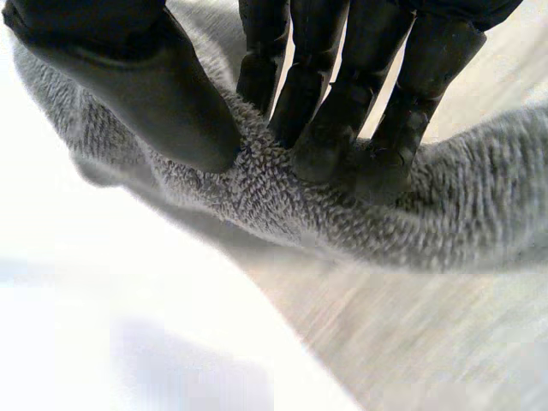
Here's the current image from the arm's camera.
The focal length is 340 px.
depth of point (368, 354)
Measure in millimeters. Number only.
602
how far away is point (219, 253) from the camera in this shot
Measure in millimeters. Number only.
743
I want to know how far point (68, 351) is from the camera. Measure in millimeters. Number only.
383
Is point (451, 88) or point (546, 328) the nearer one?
point (546, 328)
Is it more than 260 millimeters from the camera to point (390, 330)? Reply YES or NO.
YES
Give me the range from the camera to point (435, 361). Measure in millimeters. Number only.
544
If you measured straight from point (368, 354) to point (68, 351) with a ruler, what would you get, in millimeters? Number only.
473
